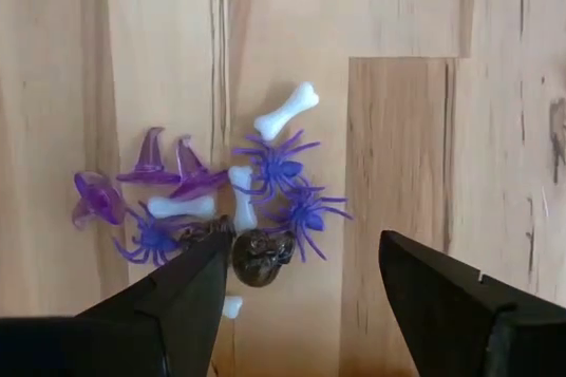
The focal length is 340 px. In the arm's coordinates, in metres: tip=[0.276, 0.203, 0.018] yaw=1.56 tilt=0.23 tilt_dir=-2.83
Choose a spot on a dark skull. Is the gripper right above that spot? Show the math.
Dark skull: pixel (263, 257)
Going straight down, the gripper lands at: (307, 225)
Offset right in the picture ≈ -0.016 m
Offset up in the picture ≈ -0.010 m
Picture right, in the arm's axes = (cos(yaw), sin(yaw)) = (cos(1.56), sin(1.56)) = (0.011, 1.000)
Picture up, in the arm's axes = (-sin(yaw), cos(yaw)) = (-1.000, 0.011)
Move = offset right × picture right + offset up × picture up = -0.016 × (0.011, 1.000) + (-0.010) × (-1.000, 0.011) = (0.010, -0.016) m
Target = tip + move = (0.276, 0.203) + (0.010, -0.016) = (0.286, 0.187) m
Length of the move = √(0.010² + (-0.016)²) = 0.019 m
Lined up (within 0.02 m)? 0.019 < 0.02, so yes
